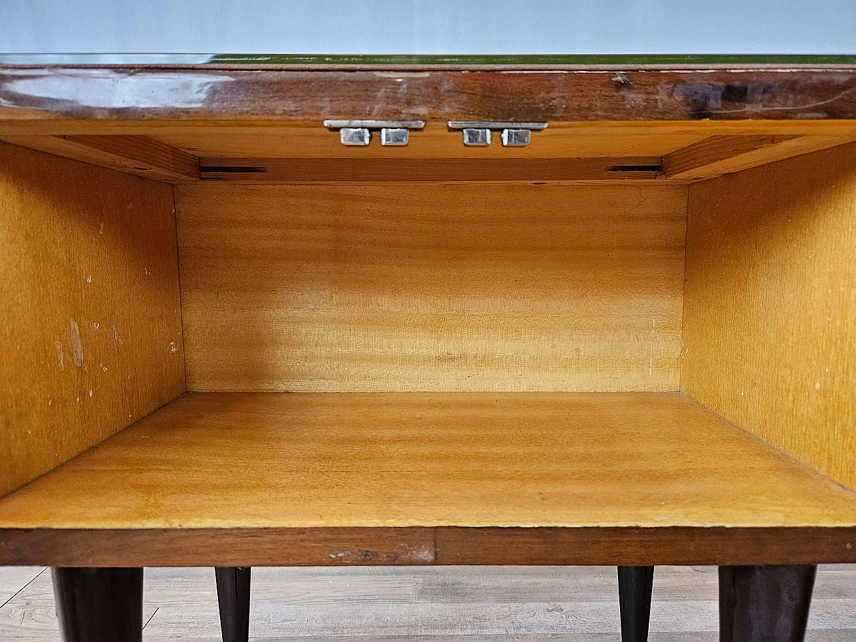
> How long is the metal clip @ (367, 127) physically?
About 5.4 cm.
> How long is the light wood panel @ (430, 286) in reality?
About 44.8 cm.
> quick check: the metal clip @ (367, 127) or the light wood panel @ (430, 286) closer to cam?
The metal clip.
